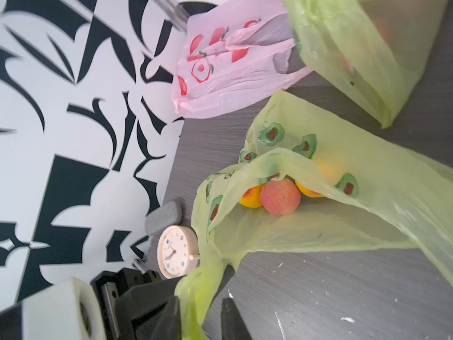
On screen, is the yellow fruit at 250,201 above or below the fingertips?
above
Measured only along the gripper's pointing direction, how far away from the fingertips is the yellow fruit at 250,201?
0.256 m
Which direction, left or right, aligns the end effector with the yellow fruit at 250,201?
right
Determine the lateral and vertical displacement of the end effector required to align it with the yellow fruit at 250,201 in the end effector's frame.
right: 0.073 m and down: 0.095 m
